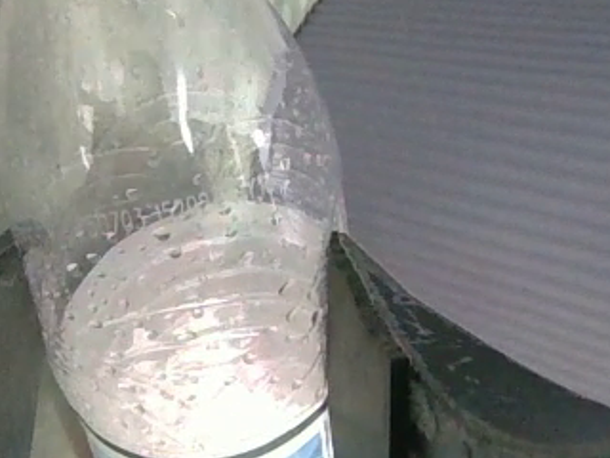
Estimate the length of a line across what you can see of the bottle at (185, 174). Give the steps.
Physical span ~ 5.4 cm
Edges: (12, 222), (332, 135)
Apparent span = sqrt((332 - 12)**2 + (222 - 135)**2) = 332 px
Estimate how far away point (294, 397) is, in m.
0.137
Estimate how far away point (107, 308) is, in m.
0.125
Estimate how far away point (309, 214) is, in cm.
13.2
